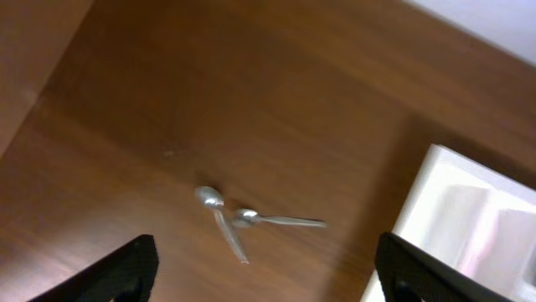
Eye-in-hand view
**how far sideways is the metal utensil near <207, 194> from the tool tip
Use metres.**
0.093 m left.

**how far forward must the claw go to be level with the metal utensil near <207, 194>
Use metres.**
0.267 m.

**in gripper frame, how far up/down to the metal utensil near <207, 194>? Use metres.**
0.164 m down.

